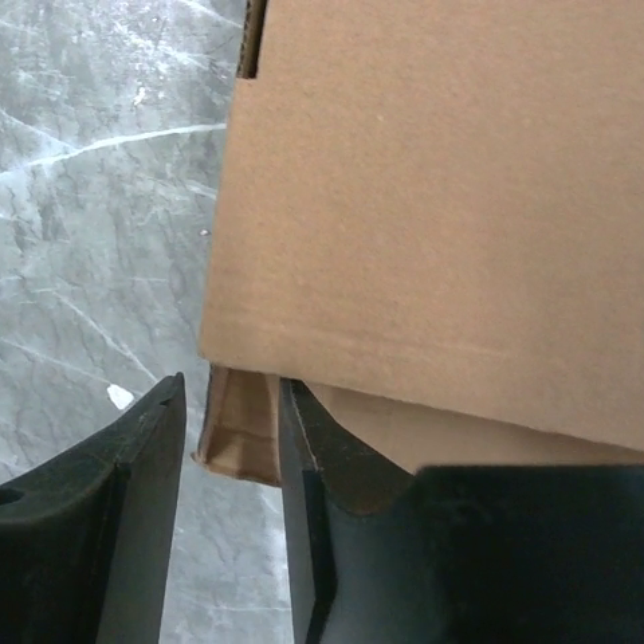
how far is the box at (514, 228) away from the gripper tips
1. 0.08 metres
2. 0.14 metres
3. 0.02 metres
4. 0.04 metres
1
